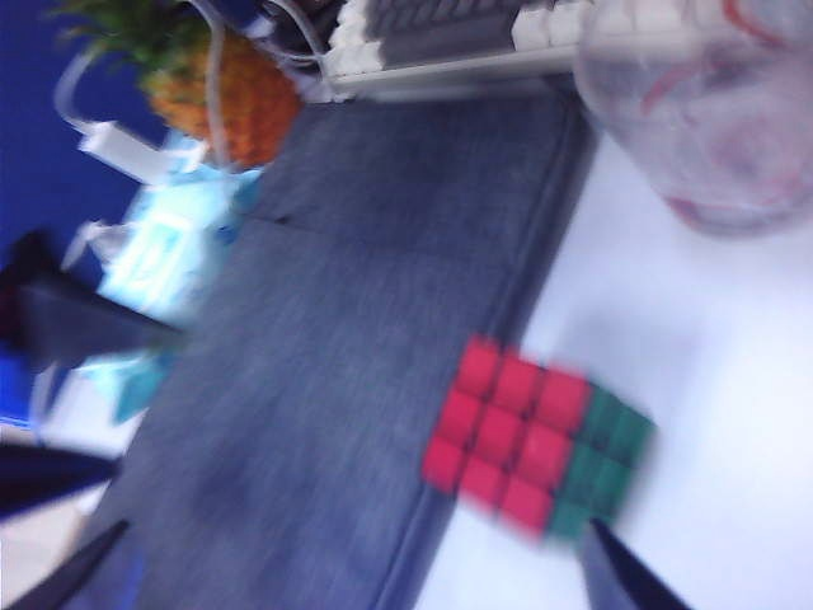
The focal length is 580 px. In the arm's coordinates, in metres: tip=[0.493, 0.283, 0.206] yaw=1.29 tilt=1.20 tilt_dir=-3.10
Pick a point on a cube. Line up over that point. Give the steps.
Cube: at (546, 447)
Spot straight below the gripper: (675, 599)
Offset right in the picture ≈ -0.015 m
Offset up in the picture ≈ 0.041 m
Picture right, in the arm's axes = (cos(yaw), sin(yaw)) = (cos(1.29), sin(1.29)) = (0.277, 0.961)
Picture up, in the arm's axes = (-sin(yaw), cos(yaw)) = (-0.961, 0.277)
Move = offset right × picture right + offset up × picture up = -0.015 × (0.277, 0.961) + 0.041 × (-0.961, 0.277) = (-0.044, -0.003) m
Goal = tip + move = (0.493, 0.283) + (-0.044, -0.003) = (0.449, 0.280) m
Distance to move = √((-0.044)² + (-0.003)²) = 0.044 m
Lined up already (within 0.02 m)? 0.044 ≥ 0.02, so no
